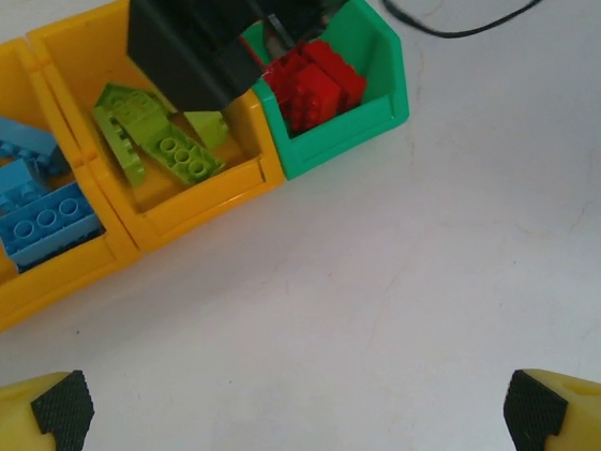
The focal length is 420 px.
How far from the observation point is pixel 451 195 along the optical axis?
14.35 inches

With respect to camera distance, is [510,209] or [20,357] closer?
[20,357]

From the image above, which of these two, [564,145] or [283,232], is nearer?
[283,232]

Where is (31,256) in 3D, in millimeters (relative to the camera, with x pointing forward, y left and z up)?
(281, 184, -21)

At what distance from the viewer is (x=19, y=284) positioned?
269 mm

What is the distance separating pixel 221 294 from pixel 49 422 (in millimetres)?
242

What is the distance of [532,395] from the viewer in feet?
0.275

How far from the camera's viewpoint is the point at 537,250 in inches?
13.78

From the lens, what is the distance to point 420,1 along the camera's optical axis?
0.450m

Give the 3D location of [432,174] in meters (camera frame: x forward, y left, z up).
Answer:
(0.371, -0.115, 0.045)

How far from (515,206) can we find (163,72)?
30.4 cm

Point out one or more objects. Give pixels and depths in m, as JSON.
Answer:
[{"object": "green bin", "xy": [350, 133], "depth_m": 0.339}]

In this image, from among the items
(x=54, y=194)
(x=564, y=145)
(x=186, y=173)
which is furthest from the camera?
(x=564, y=145)

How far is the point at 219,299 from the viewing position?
1.045 ft

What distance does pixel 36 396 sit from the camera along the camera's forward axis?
0.075 metres

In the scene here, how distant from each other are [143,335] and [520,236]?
31.1cm

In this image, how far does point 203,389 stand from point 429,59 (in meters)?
0.364

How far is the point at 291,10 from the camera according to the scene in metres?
0.186
